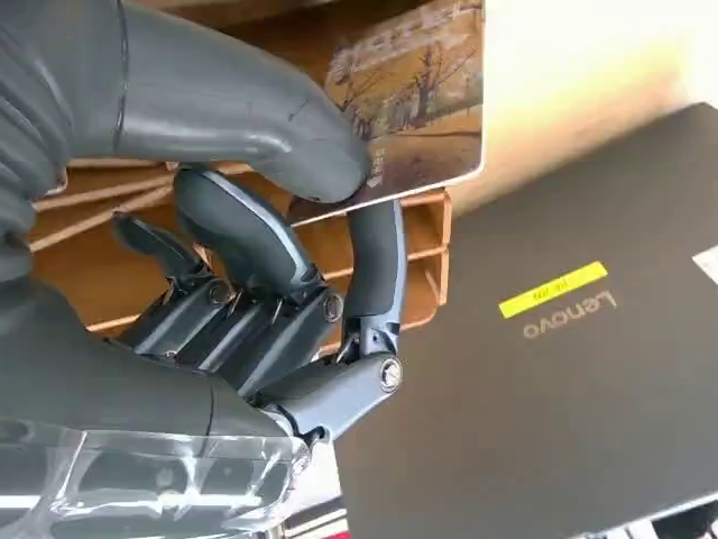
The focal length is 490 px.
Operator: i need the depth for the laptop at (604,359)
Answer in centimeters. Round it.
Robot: 28
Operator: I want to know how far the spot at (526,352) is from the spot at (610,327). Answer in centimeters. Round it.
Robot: 5
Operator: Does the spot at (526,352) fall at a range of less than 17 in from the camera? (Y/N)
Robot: Y
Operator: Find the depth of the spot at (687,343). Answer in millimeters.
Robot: 266
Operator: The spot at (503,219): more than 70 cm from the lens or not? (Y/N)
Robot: N
